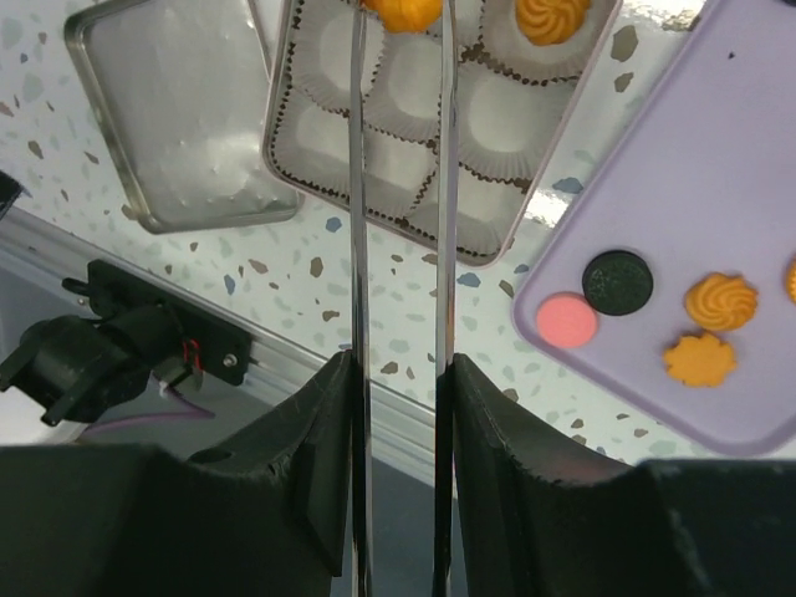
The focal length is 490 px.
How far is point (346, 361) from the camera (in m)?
0.133
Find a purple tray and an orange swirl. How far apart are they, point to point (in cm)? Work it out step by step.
Purple tray: pixel (692, 193), depth ≈ 30.7 cm
Orange swirl: pixel (719, 304), depth ≈ 32.0 cm
Gap in the image plane ≈ 7.5 cm
Depth gap = 32.0 − 30.7 = 1.3 cm
Distance = √(gap in the image plane² + depth gap²) = √(7.5² + 1.3²) = 7.6 cm
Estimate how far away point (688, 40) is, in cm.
27.1
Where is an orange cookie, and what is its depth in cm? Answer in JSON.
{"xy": [700, 361], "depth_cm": 33.9}
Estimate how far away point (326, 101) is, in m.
0.335
